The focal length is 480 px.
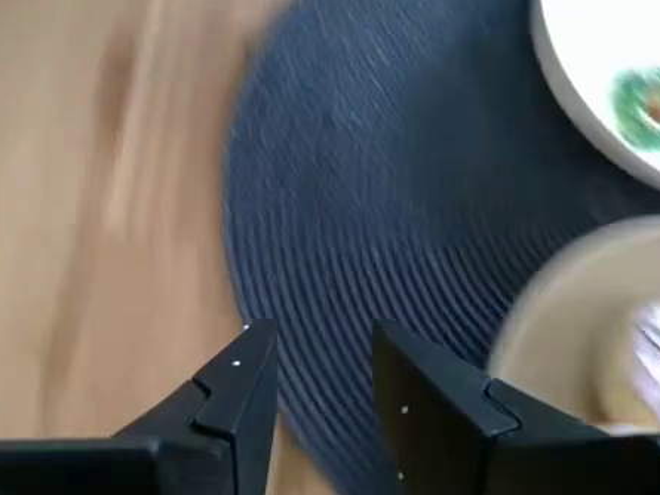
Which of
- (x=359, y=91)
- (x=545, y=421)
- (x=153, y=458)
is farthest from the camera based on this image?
(x=359, y=91)

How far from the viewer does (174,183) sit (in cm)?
21.7

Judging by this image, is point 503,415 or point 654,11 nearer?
point 503,415

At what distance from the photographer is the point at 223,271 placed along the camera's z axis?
0.691ft

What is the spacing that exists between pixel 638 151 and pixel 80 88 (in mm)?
267

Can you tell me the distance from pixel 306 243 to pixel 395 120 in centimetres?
7.9

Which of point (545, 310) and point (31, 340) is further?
point (545, 310)

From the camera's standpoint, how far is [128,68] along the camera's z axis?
228 millimetres

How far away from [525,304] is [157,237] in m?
0.157

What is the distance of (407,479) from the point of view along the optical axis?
86 millimetres

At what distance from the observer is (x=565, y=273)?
0.207 meters

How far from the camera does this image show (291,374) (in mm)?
202

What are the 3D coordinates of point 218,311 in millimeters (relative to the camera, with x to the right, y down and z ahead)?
(-49, 28, 206)

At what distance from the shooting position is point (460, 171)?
24.3 centimetres

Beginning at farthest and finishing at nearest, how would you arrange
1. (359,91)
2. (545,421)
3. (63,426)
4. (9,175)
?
1. (359,91)
2. (9,175)
3. (63,426)
4. (545,421)

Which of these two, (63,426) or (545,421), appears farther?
(63,426)

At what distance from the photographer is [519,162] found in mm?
250

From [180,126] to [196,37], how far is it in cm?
5.1

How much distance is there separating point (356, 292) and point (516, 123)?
12.4 centimetres

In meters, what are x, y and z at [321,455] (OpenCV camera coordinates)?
(-0.004, 0.086, 0.196)

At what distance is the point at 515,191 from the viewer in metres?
0.245

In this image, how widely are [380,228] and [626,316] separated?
0.115m

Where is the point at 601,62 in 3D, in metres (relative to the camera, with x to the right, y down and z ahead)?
(0.144, -0.099, 0.272)
